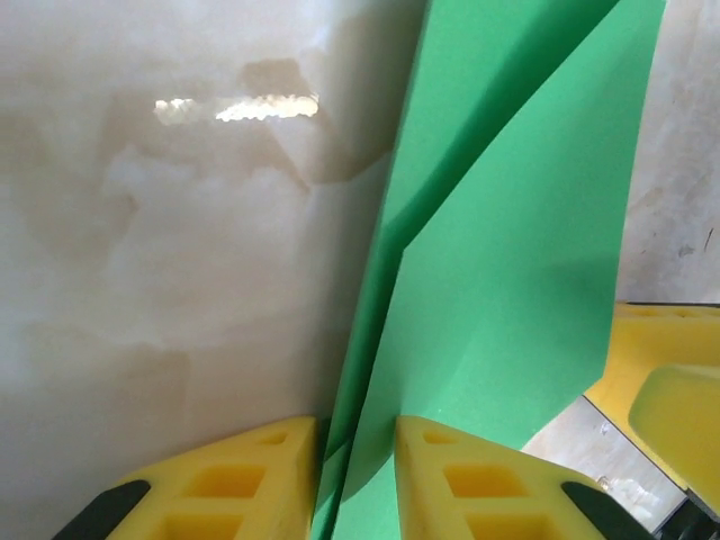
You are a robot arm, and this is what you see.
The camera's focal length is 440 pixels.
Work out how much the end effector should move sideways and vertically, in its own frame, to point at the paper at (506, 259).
The gripper should go 3.4 cm to the right and 3.0 cm up.
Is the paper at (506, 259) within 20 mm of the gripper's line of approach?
no
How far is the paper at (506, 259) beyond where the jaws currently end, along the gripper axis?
Close to 2.4 cm.
